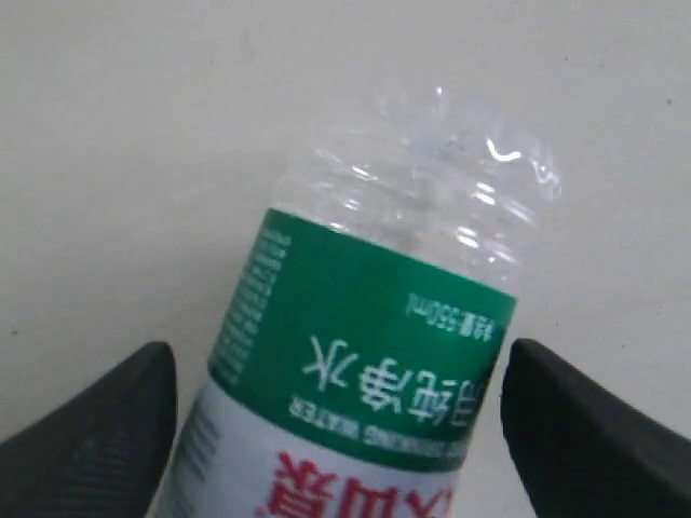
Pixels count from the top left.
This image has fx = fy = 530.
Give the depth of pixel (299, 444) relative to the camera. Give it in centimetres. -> 9.3
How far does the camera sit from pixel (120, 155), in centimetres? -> 17.3
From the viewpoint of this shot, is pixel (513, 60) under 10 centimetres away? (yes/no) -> No
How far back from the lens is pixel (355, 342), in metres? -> 0.094
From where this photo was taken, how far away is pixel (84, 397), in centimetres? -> 9.1
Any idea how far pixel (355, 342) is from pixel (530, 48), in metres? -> 0.111
